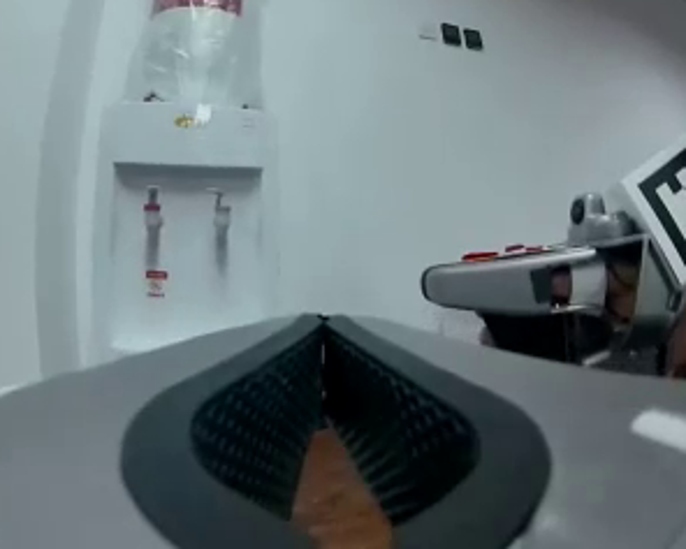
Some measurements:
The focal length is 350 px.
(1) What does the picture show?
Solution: A dark gripper points toward a white wall, with a white water dispenser on the left and a grey mechanical device beside a black-and-white marker on the right.
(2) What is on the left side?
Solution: It is a white water dispenser with two taps.
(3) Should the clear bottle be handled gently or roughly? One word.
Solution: Gently
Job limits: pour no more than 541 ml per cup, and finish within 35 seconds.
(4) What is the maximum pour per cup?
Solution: 541 ml
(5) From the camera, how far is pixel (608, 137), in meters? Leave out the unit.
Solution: 1.624
